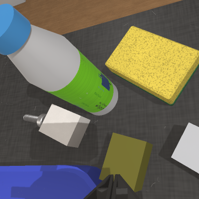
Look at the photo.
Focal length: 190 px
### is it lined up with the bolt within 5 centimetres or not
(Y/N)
N

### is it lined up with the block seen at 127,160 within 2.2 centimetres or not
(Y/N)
Y

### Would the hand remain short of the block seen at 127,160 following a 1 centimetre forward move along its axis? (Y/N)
Y

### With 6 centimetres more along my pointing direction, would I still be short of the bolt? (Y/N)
Y

